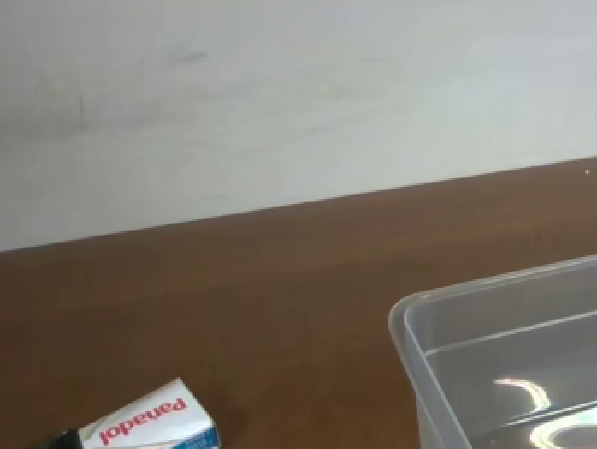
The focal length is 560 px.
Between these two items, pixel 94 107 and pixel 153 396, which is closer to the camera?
pixel 153 396

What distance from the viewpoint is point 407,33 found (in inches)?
22.36

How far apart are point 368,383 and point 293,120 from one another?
323mm

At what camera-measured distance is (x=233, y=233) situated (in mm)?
586

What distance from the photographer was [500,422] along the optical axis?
0.963 feet

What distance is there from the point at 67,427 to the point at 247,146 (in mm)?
331

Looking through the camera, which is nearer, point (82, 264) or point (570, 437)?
point (570, 437)

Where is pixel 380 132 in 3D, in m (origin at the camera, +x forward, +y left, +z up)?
(0.606, -0.091, 0.099)

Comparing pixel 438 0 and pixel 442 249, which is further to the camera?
pixel 438 0

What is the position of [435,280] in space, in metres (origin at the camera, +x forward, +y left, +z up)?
(0.451, -0.114, -0.046)

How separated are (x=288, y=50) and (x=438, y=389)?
0.44 m

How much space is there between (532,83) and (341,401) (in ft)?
1.43

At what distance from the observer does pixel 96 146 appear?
58.9 centimetres

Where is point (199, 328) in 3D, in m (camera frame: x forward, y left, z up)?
(0.440, 0.076, -0.081)

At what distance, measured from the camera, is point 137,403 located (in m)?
0.33

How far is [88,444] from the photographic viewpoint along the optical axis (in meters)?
0.30

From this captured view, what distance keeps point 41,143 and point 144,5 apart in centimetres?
16.9

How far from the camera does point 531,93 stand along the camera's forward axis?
0.60m

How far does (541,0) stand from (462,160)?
0.18 meters

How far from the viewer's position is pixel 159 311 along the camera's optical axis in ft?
1.55

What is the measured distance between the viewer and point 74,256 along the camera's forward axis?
59.3 centimetres

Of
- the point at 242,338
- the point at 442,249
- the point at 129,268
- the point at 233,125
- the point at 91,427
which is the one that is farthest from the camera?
the point at 233,125

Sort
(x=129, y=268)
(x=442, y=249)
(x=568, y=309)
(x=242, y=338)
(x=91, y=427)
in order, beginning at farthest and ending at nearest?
1. (x=129, y=268)
2. (x=442, y=249)
3. (x=242, y=338)
4. (x=91, y=427)
5. (x=568, y=309)
